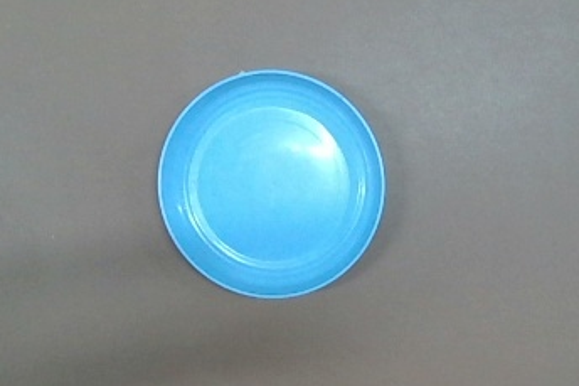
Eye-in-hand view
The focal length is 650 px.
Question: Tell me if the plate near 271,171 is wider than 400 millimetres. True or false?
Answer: False

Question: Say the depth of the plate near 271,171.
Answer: Approx. 58.1 centimetres

